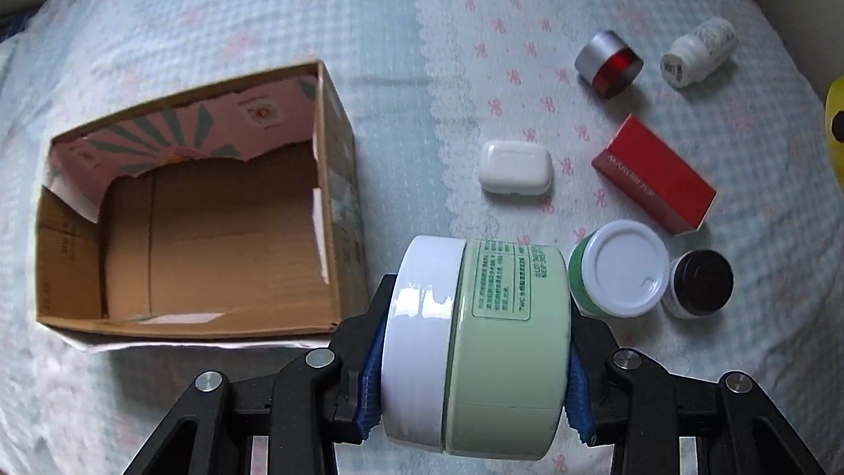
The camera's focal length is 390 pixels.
[request] Is the white bottle located at <698, 54> the wrong answer to 'which is more to the left in this image, the white bottle located at <698, 54> or the pale green jar?'
[reply] Yes.
[request] If a robot told to pick up whichever of the pale green jar or the white bottle located at <698, 54> is on the right grabbed the wrong one, which did it grab?
[reply] The pale green jar.
